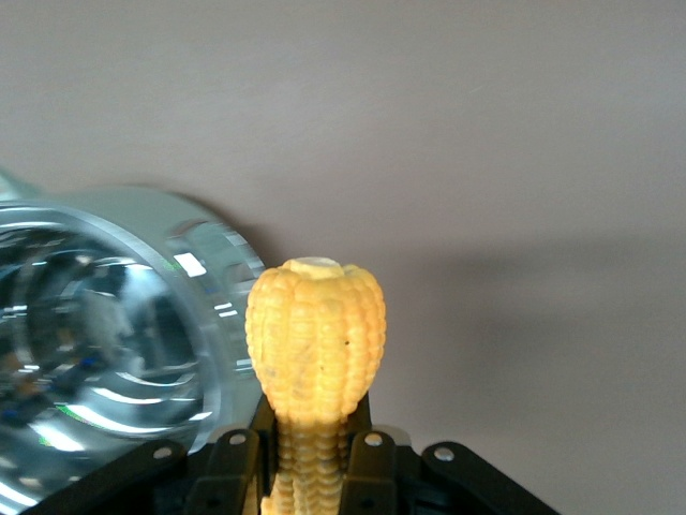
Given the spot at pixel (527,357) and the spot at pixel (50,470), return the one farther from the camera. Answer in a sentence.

The spot at pixel (527,357) is more distant.

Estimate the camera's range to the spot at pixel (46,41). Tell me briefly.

34.9cm.

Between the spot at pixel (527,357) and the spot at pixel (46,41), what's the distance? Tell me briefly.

Around 50.2cm.

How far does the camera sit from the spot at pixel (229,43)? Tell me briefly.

Around 33.9cm.

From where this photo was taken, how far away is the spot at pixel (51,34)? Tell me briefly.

Close to 34.7cm.

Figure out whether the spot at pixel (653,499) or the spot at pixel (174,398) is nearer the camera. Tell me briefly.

Closer: the spot at pixel (174,398)

